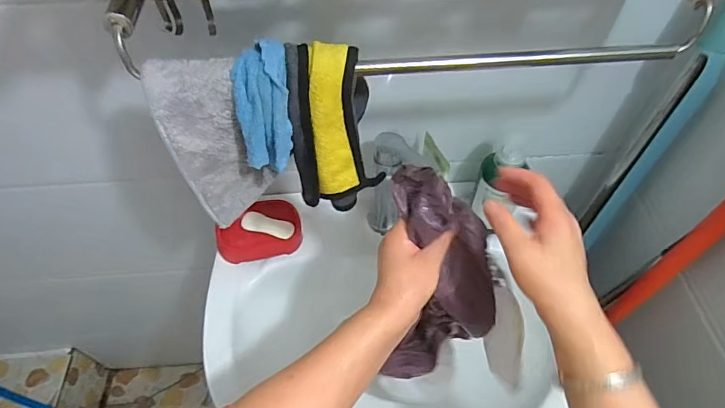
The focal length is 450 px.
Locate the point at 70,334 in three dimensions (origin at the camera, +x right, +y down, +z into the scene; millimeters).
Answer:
(-925, 413, 1437)

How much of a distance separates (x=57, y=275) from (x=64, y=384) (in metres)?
0.334

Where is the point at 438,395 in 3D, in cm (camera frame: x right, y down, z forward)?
(10.4, 26.3, 62.4)

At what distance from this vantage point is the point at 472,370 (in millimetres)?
699

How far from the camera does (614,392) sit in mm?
317

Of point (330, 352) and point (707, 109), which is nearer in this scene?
point (330, 352)

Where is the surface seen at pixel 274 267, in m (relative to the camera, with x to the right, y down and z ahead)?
(-0.142, 0.102, 0.735)

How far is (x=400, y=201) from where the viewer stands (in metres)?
0.459

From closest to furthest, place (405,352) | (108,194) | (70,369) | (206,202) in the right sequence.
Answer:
(206,202)
(405,352)
(70,369)
(108,194)

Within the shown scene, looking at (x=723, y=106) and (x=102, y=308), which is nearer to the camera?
(x=723, y=106)

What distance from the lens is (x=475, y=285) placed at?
475 mm

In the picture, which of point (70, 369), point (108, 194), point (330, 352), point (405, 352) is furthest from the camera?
point (108, 194)

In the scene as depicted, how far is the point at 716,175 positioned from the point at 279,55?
0.579m

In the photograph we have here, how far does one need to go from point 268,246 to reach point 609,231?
1.862 feet

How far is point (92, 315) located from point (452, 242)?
1429 millimetres

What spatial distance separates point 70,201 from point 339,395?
130.5cm

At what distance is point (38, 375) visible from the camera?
1.223 meters

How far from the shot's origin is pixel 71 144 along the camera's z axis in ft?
4.149

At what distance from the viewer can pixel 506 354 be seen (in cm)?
47.7

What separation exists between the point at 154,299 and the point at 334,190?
4.367 feet

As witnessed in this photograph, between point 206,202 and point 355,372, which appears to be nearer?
point 355,372

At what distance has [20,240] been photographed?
4.293ft

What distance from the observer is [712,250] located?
58.4 cm
